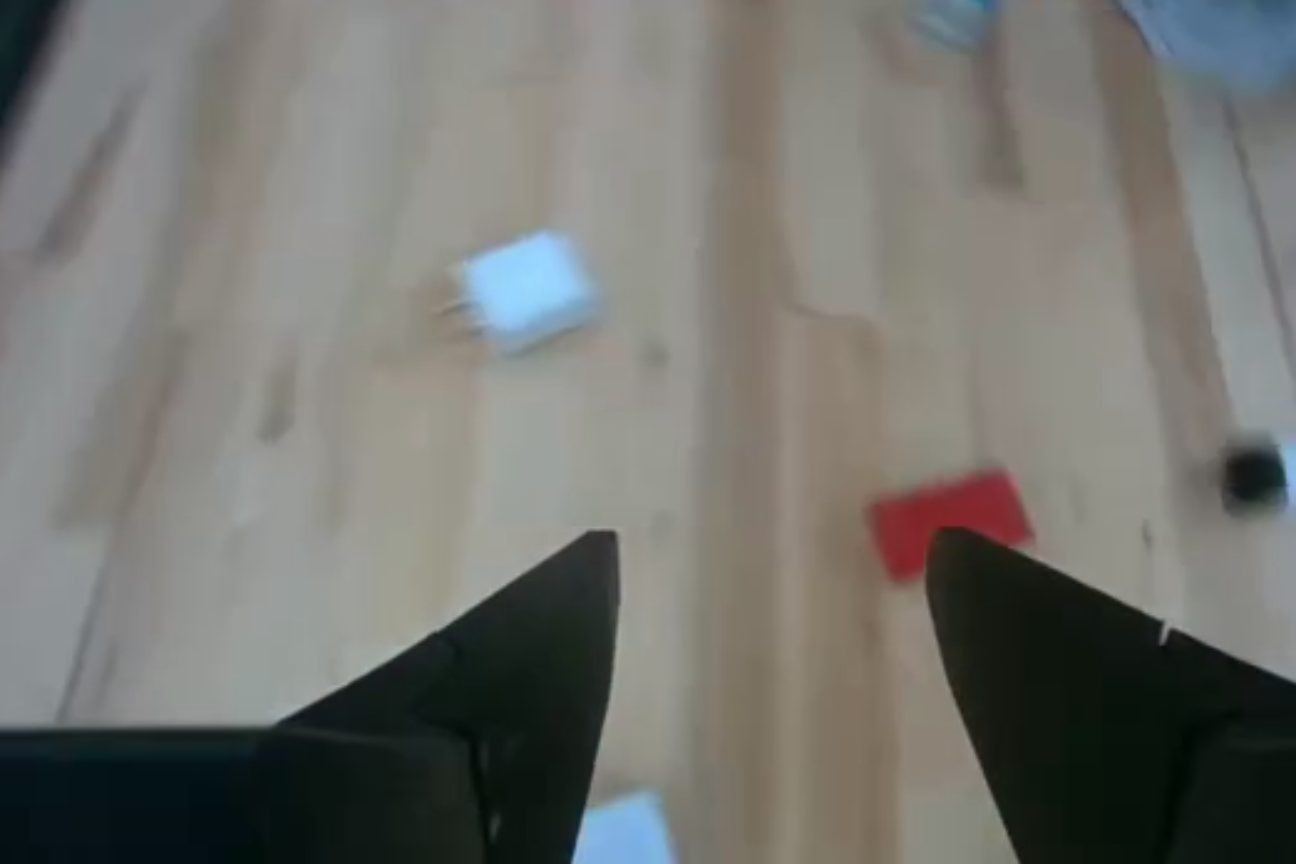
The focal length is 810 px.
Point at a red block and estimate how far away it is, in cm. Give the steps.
Position in the image: (972, 502)
Opposite edges: (876, 545), (1018, 500)
Size in pixels = √((1018 - 876)² + (545 - 500)²) = 149 px
Physical size ≈ 6.3 cm
Distance = focal length × physical size / size in pixels = 810 × 6.3 / 149 = 34.2 cm
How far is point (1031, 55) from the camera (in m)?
0.45
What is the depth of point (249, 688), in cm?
29.4
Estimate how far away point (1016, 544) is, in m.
0.35
